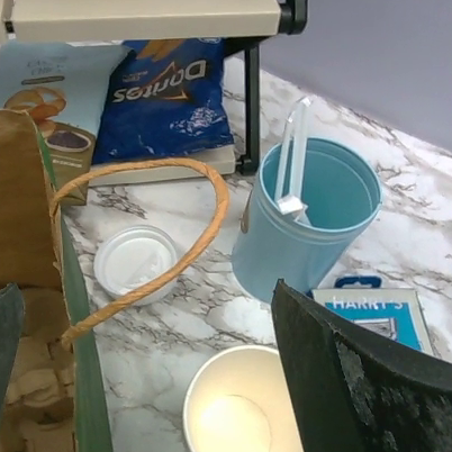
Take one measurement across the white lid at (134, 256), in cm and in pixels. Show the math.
Actual span ≈ 9.3 cm
Edges: (96, 277), (170, 237)
Span in pixels = sqrt((170 - 96)^2 + (277 - 237)^2) = 84 px
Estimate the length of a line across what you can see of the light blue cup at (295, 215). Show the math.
Actual span ≈ 17.8 cm
Edges: (239, 282), (350, 150)
Span in pixels = sqrt((350 - 239)^2 + (282 - 150)^2) = 172 px
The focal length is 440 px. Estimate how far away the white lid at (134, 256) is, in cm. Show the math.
Depth = focal length * actual span / span in pixels = 440 * 9.3 / 84 = 48.7 cm
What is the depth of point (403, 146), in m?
0.615
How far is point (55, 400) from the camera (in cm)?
39.1
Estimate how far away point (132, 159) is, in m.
0.532
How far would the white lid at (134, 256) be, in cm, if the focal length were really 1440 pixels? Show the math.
Depth = focal length * actual span / span in pixels = 1440 * 9.3 / 84 = 159.4 cm
